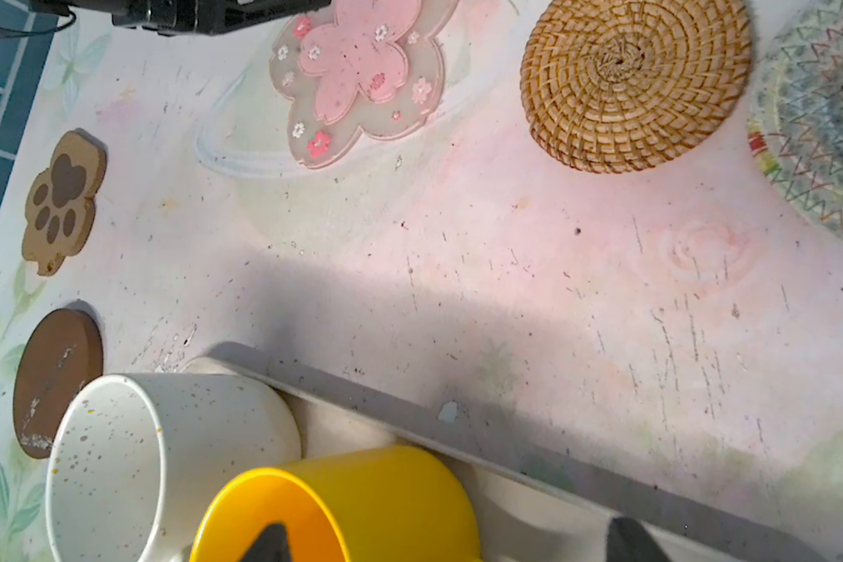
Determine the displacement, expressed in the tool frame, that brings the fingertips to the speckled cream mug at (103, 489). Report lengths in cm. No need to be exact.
It's 17 centimetres left, 16 centimetres down and 14 centimetres forward.
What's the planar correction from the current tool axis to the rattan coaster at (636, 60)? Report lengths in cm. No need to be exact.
To line the gripper up with the rattan coaster at (636, 60) in its own frame, it should move 10 centimetres right and 3 centimetres up.
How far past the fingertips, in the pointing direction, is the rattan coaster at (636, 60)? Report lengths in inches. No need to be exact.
9 inches or so.
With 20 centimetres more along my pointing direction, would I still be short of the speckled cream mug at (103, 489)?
no
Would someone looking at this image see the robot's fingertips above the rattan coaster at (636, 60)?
No.
